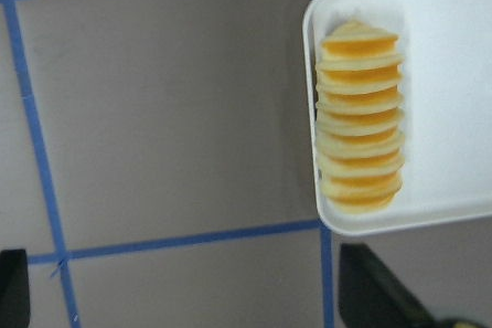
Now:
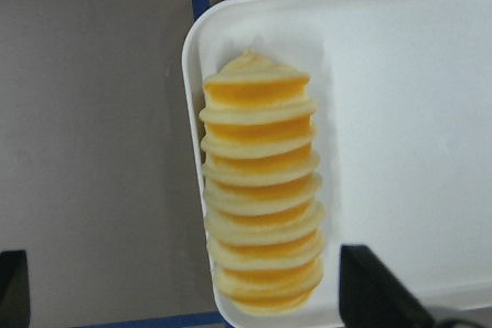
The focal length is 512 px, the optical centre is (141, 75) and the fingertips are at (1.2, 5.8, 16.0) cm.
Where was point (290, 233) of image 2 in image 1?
[382, 149]
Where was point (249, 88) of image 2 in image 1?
[358, 44]
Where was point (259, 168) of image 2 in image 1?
[362, 102]
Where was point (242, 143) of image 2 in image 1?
[351, 83]
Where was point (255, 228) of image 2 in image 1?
[358, 145]
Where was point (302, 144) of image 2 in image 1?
[392, 85]
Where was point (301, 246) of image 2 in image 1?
[390, 159]
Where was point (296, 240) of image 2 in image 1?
[386, 154]
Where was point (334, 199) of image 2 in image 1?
[409, 129]
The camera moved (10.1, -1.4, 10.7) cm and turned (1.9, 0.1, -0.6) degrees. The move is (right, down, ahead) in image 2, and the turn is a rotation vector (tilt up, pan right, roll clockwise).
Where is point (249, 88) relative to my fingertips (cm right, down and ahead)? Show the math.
Match in image 1: (358, 44)
Lens distortion: small
Corrected for the turn = (358, 44) rotated by (-1.9, -0.1, 0.6) degrees = (357, 63)
Disparity in x = 357 − 249 = 108 px
Pixels from centre = 357 − 141 = 216 px
Depth = (focal length × move right − pixels from centre × move ahead) / disparity = (512 × 10.1 − 216 × 10.7) / 108 = (5171.2 − 2311.2) / 108 = 2860 / 108 = 26.5 cm
Right of the camera = (x − centre x) × depth / focal length = (249 − 141) × 26.5 / 512 = 5.6 cm
Down from the camera = (y − centre y) × depth / focal length = (88 − 75) × 26.5 / 512 = 0.7 cm
Offset = (right, down, depth) − fingertips = (5.6, 0.7, 26.5) − (1.2, 5.8, 16.0) = (4.4, -5.1, 10.5) cm
Between the fingers? no
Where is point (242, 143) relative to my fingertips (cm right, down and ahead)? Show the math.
Match in image 1: (351, 83)
Lens distortion: small
Corrected for the turn = (351, 83) rotated by (-1.9, -0.1, 0.6) degrees = (350, 102)
Disparity in x = 350 − 242 = 108 px
Pixels from centre = 350 − 141 = 209 px
Depth = (focal length × move right − pixels from centre × move ahead) / disparity = (512 × 10.1 − 209 × 10.7) / 108 = (5171.2 − 2236.3) / 108 = 2934.9 / 108 = 27.2 cm
Right of the camera = (x − centre x) × depth / focal length = (242 − 141) × 27.2 / 512 = 5.4 cm
Down from the camera = (y − centre y) × depth / focal length = (143 − 75) × 27.2 / 512 = 3.6 cm
Offset = (right, down, depth) − fingertips = (5.4, 3.6, 27.2) − (1.2, 5.8, 16.0) = (4.2, -2.2, 11.2) cm
Between the fingers? no
